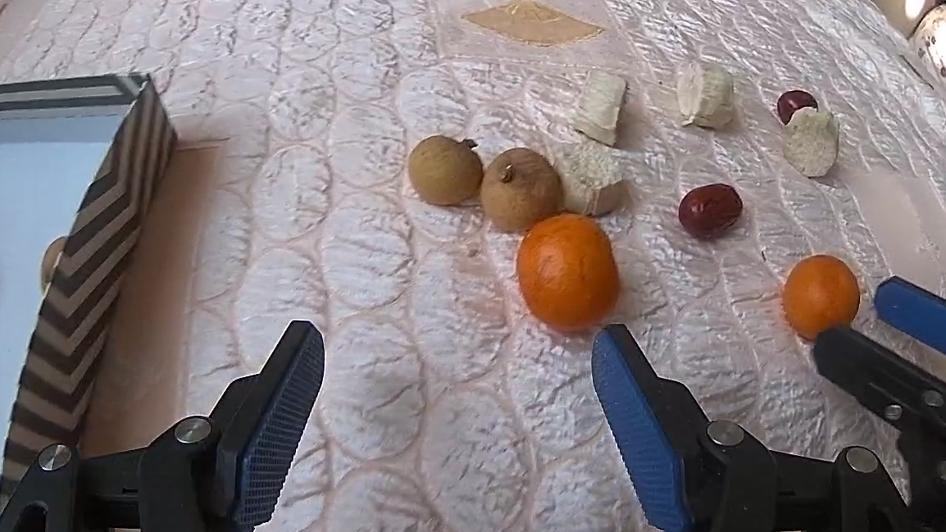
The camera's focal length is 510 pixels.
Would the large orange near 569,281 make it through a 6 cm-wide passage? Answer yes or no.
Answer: Yes.
